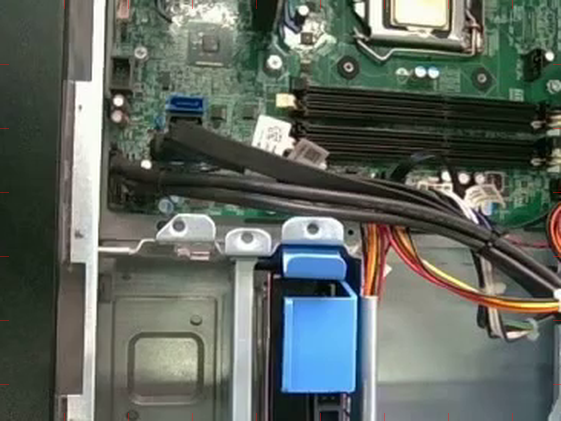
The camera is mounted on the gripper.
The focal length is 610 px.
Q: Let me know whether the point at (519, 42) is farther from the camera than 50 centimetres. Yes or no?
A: No.
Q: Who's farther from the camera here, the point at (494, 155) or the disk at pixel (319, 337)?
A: point at (494, 155)
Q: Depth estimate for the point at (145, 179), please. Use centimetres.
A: 27.3
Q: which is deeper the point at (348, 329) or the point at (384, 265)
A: point at (384, 265)
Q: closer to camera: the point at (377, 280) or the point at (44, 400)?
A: point at (44, 400)
